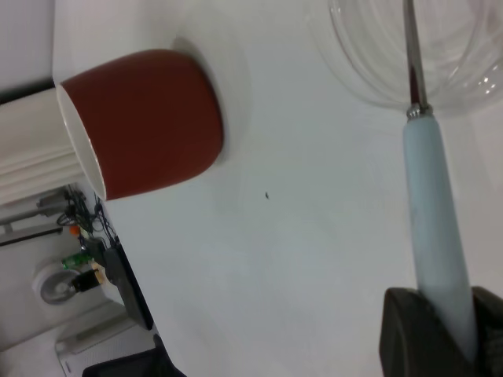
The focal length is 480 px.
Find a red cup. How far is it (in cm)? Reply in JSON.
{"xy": [142, 117], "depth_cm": 29.6}
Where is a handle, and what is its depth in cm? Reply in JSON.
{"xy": [438, 258], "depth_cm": 11.7}
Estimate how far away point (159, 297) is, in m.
0.803
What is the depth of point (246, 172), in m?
0.326
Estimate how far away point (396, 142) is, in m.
0.195
